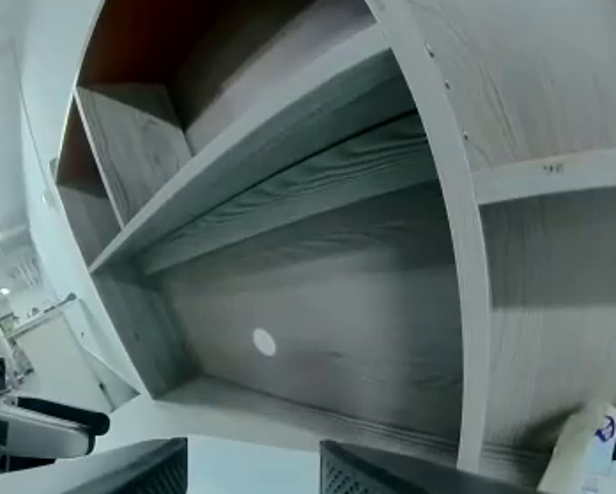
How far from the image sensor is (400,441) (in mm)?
272

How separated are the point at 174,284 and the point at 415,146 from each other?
19.17 inches

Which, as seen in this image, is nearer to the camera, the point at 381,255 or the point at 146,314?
the point at 381,255

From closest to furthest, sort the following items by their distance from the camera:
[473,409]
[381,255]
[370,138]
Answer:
1. [473,409]
2. [370,138]
3. [381,255]

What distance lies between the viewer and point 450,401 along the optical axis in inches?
10.00

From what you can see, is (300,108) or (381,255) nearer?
(300,108)

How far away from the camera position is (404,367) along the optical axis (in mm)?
279

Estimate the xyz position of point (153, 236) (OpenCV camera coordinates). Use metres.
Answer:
(-0.230, -0.025, 0.366)

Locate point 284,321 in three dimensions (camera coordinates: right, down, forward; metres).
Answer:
(-0.032, 0.103, 0.365)

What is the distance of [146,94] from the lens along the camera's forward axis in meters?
0.327

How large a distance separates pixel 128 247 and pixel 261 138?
312 millimetres

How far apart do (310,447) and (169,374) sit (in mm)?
418

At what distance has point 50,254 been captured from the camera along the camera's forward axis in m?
1.779

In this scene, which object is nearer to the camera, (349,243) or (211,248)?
(349,243)

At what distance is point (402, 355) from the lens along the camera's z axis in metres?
0.277

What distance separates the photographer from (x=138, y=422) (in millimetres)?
407

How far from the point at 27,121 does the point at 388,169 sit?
6.651 feet

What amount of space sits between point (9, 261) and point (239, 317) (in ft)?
16.594

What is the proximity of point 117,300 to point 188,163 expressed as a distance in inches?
18.94

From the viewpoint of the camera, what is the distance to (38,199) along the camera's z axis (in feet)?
4.756

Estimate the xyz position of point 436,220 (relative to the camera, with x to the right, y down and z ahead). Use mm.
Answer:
(109, -25, 232)

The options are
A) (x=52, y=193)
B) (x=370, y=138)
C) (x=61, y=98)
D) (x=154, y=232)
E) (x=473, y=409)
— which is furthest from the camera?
(x=52, y=193)

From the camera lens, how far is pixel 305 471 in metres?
0.201
